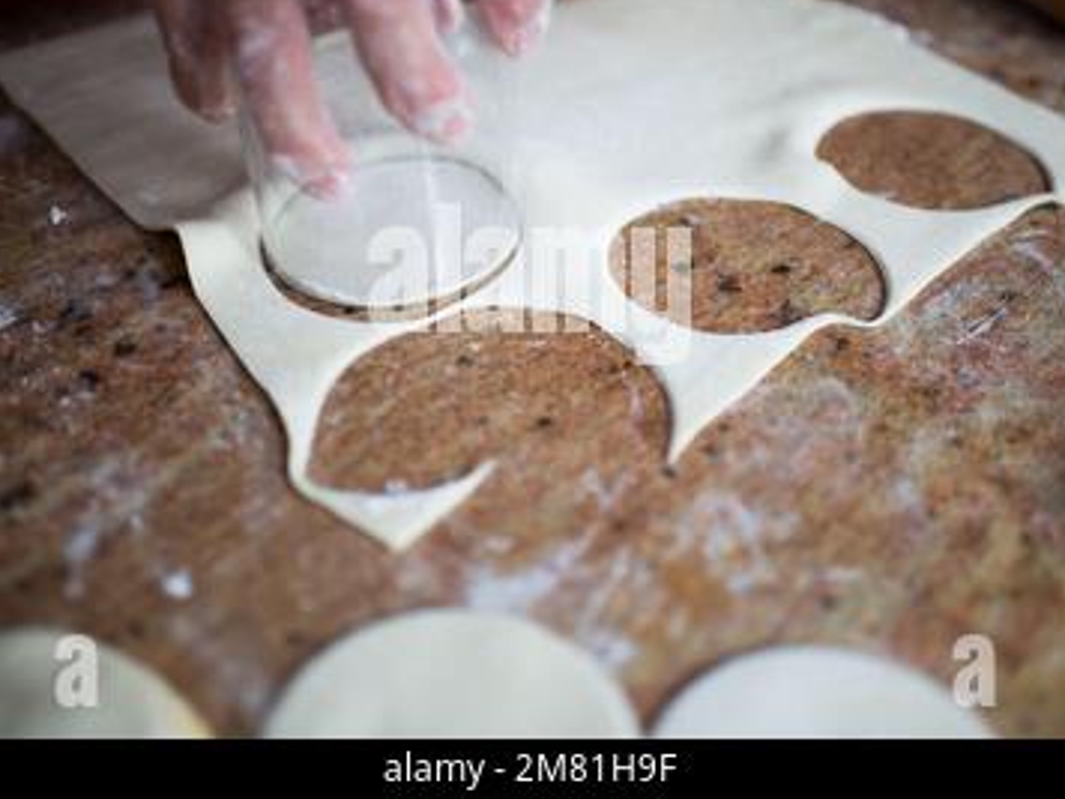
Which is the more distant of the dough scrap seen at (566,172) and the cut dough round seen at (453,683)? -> dough scrap
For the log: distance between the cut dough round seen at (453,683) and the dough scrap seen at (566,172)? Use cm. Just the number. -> 16.6
